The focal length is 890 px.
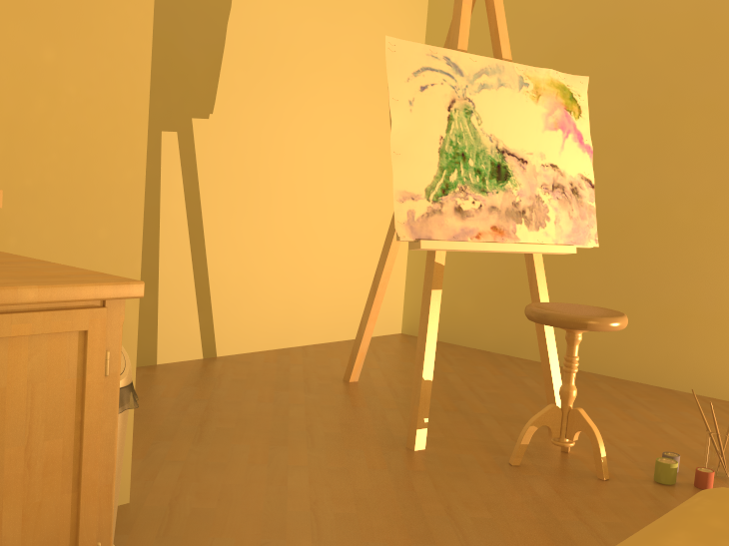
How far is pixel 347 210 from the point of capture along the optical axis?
5088 mm

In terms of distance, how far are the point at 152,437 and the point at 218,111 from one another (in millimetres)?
1830

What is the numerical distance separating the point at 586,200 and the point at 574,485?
1.28m

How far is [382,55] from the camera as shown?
5166 mm

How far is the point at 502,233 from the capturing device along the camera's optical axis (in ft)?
10.9

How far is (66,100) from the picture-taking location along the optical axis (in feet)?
7.09

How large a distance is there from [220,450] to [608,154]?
109 inches

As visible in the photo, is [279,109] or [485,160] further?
[279,109]

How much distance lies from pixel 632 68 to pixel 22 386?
3.92 meters

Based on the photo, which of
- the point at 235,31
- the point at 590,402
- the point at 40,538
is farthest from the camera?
the point at 235,31

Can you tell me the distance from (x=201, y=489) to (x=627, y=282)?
283 cm

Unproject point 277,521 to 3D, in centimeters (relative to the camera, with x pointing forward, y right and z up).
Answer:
(238, -23, -67)

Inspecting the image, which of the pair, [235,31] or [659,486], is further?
[235,31]

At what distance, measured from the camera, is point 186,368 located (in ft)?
13.6

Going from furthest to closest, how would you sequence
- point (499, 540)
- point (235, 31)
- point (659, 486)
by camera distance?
1. point (235, 31)
2. point (659, 486)
3. point (499, 540)

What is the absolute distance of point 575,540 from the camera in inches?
94.0

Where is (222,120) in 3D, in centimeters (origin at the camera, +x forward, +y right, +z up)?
(432, -69, 74)

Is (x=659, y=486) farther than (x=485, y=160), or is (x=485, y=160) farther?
(x=485, y=160)

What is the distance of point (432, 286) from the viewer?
3197 millimetres

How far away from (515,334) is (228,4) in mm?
2383

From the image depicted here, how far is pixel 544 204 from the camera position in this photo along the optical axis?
3483mm

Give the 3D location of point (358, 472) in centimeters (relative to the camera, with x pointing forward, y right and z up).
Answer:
(283, -2, -64)

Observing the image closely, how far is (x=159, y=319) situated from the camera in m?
4.18
